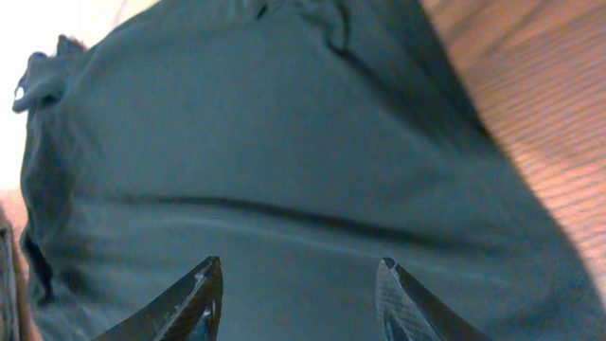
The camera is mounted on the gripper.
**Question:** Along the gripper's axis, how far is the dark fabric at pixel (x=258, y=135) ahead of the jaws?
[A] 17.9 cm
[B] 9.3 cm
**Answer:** [A]

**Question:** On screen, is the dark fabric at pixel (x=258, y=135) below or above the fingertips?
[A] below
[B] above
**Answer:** [B]

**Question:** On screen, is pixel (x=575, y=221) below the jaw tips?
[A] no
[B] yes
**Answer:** [A]

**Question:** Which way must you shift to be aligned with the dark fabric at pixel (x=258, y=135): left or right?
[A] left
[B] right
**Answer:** [A]

